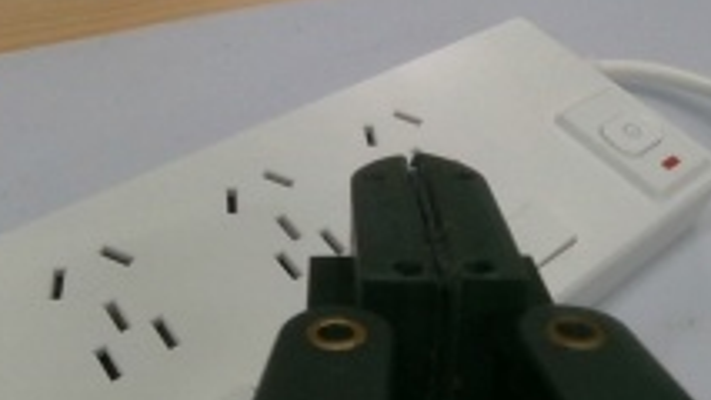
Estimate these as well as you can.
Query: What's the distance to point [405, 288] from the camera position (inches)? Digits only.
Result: 3.1
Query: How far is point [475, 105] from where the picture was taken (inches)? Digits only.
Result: 8.4
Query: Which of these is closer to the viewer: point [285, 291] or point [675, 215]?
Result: point [285, 291]
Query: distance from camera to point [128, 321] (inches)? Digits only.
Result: 6.0
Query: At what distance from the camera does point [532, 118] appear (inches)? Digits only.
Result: 8.3
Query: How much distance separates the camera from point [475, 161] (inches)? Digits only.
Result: 7.8
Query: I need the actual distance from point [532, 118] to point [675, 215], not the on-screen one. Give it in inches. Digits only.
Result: 1.9
